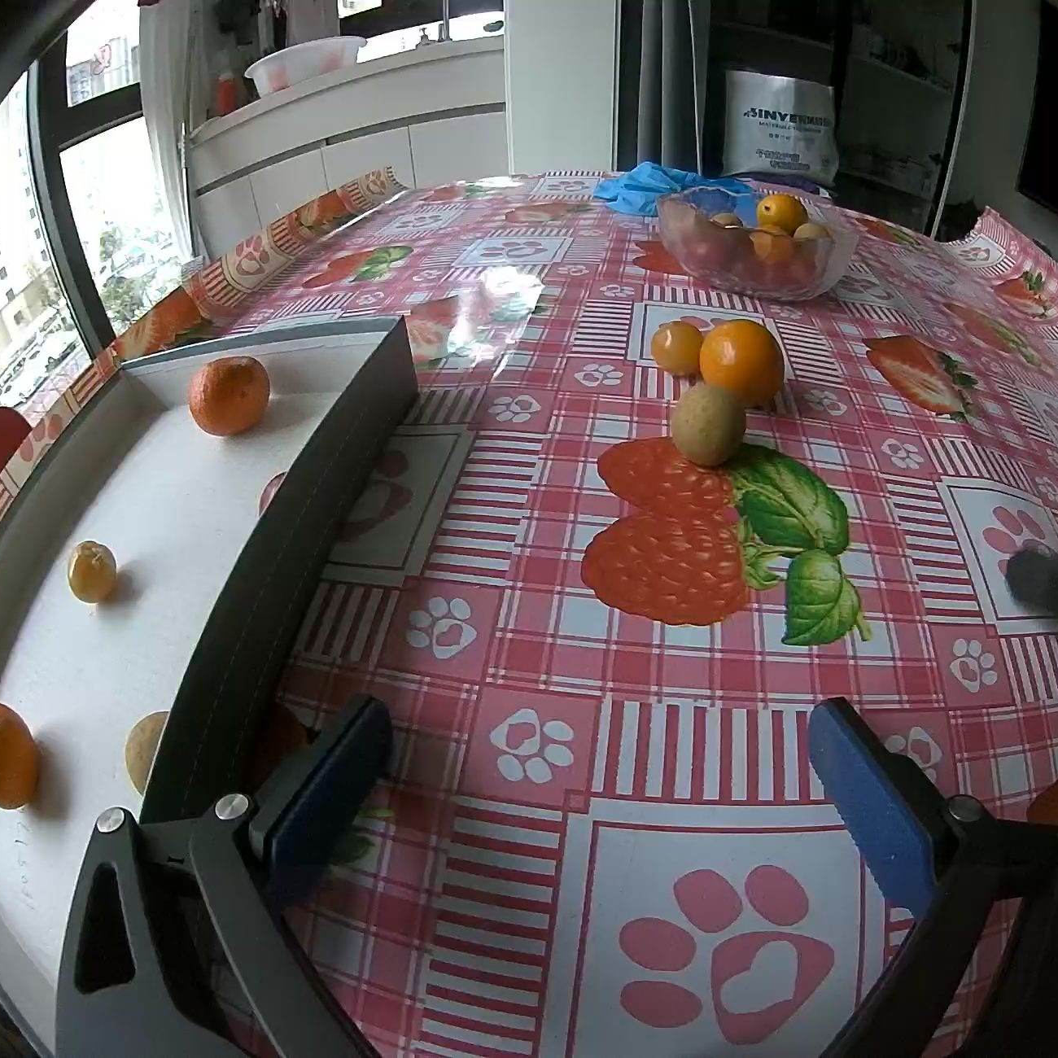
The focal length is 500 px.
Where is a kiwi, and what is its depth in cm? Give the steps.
Location: (708, 424)
Edges: (677, 401), (738, 446)
Size in the image = sqrt((738 - 677)^2 + (446 - 401)^2) = 76 px
True size: about 2.4 cm
Depth = focal length * true size / size in the image = 500 * 2.4 / 76 = 15.8 cm
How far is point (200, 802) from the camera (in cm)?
7.7
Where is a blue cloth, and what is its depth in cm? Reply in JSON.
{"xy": [643, 181], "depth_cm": 38.3}
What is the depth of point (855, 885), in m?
0.086
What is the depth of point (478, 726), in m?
0.111
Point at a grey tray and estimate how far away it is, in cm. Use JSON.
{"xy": [325, 456], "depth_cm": 13.0}
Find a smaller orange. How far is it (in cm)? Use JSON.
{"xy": [677, 348], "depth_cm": 18.6}
